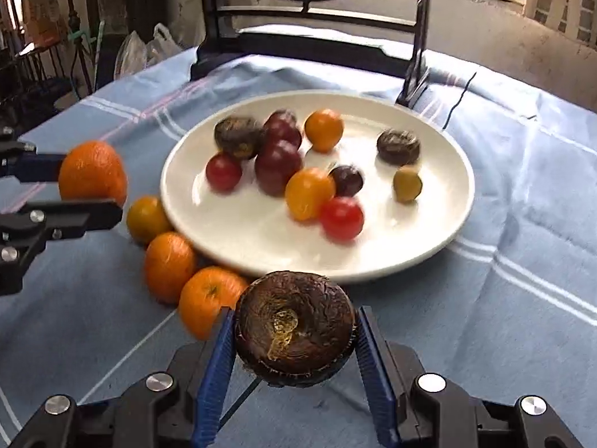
(1) With image rows numbered from the top starting at zero, is the row number of the dark wrinkled fruit at (x=293, y=321) smaller than that of the red tomato at (x=340, y=215)?
1) no
2) yes
Solution: 1)
(2) Is less or more of the blue cloth at (x=573, y=293) found on the photo's left half than on its right half?
1) more
2) less
Solution: 2)
